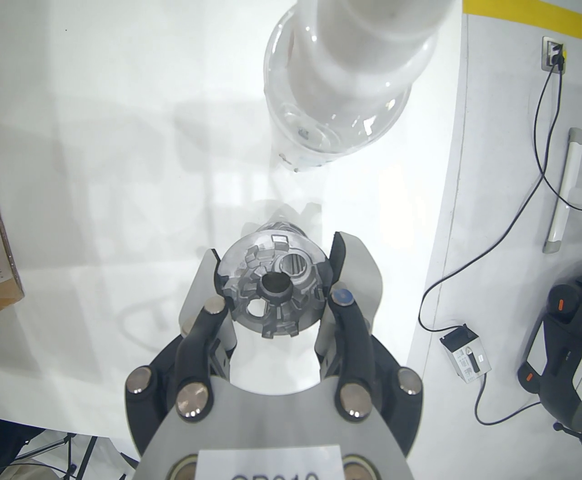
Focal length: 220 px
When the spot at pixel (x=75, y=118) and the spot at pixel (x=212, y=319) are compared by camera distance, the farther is the spot at pixel (x=75, y=118).
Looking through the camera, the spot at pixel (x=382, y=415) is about 6.2 centimetres away.
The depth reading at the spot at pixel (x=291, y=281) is 9.3 centimetres.
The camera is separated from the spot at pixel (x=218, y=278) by 10.2 centimetres.
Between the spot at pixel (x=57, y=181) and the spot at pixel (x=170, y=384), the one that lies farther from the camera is the spot at pixel (x=57, y=181).
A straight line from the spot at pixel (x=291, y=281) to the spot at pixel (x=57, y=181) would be 18.0 centimetres long.
